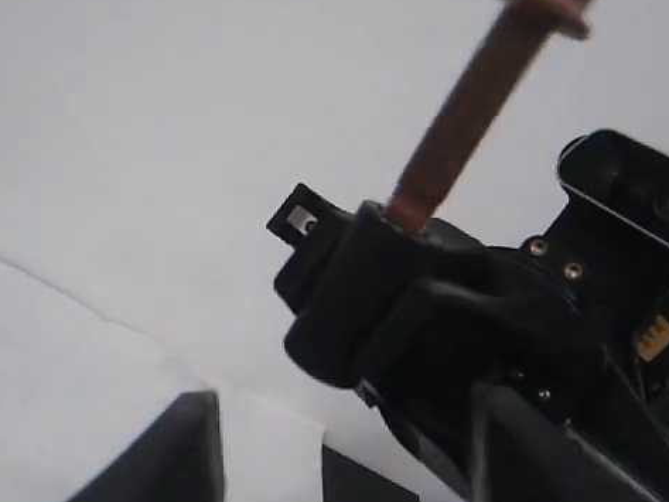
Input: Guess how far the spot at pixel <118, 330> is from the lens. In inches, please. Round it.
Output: approx. 29 in
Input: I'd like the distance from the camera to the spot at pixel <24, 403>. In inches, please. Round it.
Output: approx. 23 in
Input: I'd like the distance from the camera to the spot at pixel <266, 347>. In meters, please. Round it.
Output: approx. 0.74 m
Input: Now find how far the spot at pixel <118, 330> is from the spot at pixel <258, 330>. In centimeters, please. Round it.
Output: approx. 15 cm
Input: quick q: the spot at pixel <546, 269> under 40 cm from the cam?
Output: yes
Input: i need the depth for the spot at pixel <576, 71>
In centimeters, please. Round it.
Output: approx. 62 cm
